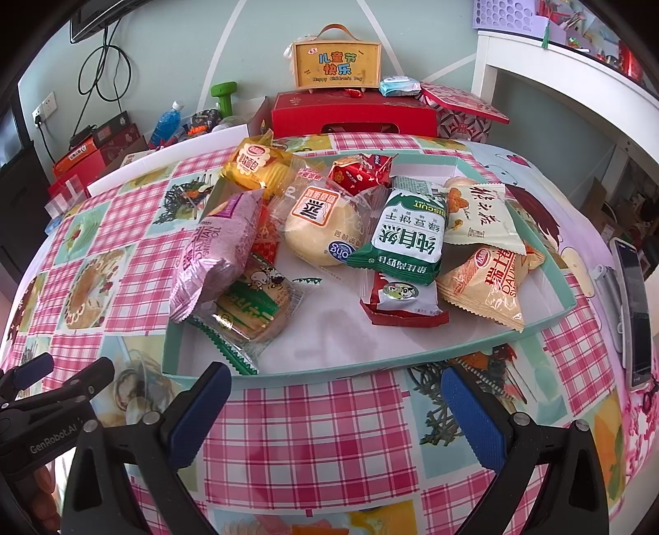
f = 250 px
Query: What is the depth value of the surface at (x=273, y=150)?
Result: Roughly 19.7 centimeters from the viewpoint.
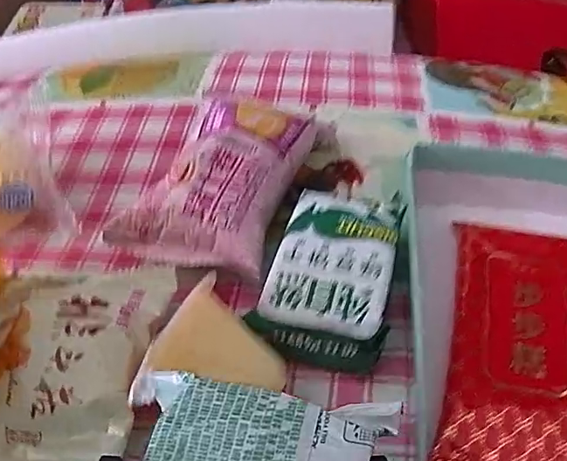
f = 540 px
Query: What is the depth value of the surface at (x=417, y=7)?
Result: Roughly 48.3 centimeters from the viewpoint.
